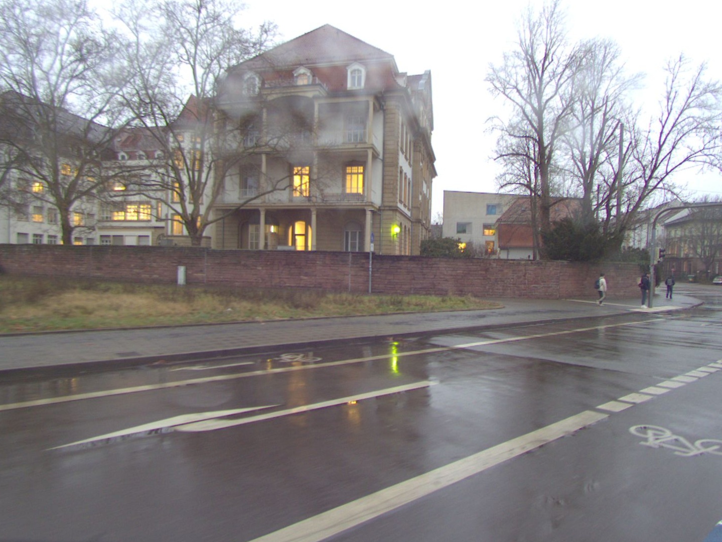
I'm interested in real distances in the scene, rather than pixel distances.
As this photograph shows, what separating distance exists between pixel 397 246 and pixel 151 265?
63.4 feet

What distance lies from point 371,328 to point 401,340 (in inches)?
54.5

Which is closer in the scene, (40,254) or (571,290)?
(571,290)

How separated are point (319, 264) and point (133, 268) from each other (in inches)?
504

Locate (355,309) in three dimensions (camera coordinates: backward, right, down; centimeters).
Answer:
(-1642, -17, 120)

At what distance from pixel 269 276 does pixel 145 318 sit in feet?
59.3

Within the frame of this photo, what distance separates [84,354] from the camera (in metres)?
7.99

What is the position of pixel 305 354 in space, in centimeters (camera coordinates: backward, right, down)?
(-944, -107, 154)

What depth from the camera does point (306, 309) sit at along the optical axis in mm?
15580

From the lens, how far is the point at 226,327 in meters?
11.5

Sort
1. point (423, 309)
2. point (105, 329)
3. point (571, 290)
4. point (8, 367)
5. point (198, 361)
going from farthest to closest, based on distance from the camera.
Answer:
point (571, 290)
point (423, 309)
point (105, 329)
point (198, 361)
point (8, 367)

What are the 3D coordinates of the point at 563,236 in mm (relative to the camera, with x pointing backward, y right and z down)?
(-31160, 12309, -1998)

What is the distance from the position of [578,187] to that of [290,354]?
27421 mm

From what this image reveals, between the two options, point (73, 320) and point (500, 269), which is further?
point (500, 269)

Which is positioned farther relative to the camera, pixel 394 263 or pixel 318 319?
pixel 394 263

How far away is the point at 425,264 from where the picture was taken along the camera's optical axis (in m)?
28.9

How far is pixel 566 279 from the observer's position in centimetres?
3138

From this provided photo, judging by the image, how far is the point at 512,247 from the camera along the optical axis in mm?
66985

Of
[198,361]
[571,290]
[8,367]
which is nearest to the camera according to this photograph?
[8,367]

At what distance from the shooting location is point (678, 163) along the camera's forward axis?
32.1 meters

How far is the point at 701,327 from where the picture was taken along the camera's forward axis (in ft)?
53.3

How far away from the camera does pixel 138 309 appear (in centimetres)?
1256

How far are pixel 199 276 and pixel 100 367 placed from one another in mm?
23914
